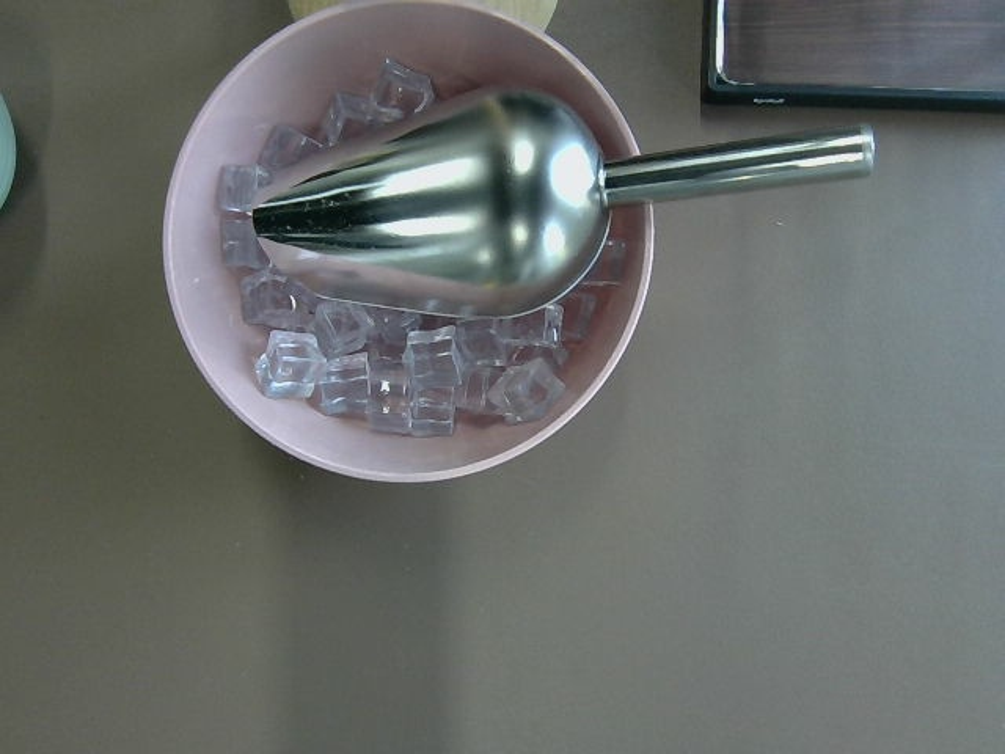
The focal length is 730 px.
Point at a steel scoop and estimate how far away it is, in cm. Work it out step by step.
Location: (468, 208)
Edges: (527, 92), (594, 258)
Apparent size = √((594 − 527)² + (258 − 92)²) = 179 px
Physical size ≈ 7.0 cm
Distance = focal length × physical size ÷ apparent size = 730 × 7.0 ÷ 179 = 28.5 cm
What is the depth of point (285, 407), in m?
0.323
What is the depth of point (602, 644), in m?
0.383
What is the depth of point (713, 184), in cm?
27.1
